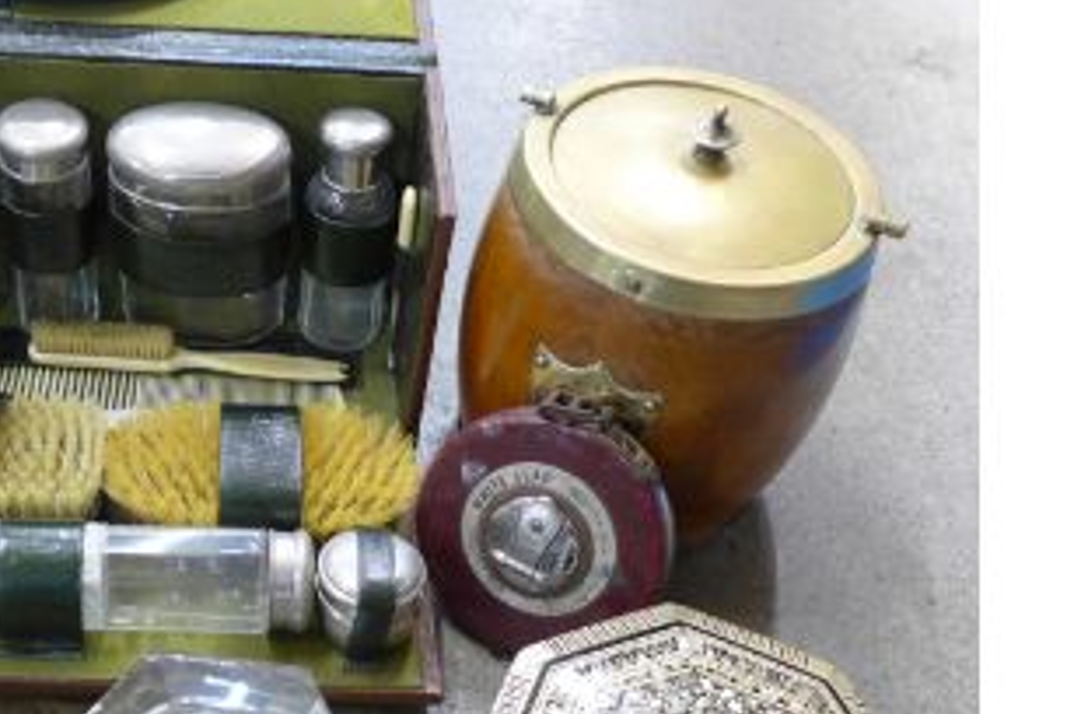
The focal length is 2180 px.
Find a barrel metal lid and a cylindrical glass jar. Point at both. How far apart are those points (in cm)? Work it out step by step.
Barrel metal lid: pixel (697, 194), depth: about 78.7 cm
Cylindrical glass jar: pixel (106, 575), depth: about 81.7 cm
Difference in the image plane: about 25.6 cm
Depth difference = 81.7 - 78.7 = 3.0 cm
Straight-line distance = sqrt(difference in the image plane^2 + depth difference^2) = sqrt(25.6^2 + 3.0^2) = 25.8 cm
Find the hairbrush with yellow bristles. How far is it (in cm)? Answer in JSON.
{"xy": [260, 467], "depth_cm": 82.6}
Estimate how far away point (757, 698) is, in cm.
74.7
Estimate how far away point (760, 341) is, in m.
0.780
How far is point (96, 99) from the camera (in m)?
0.860
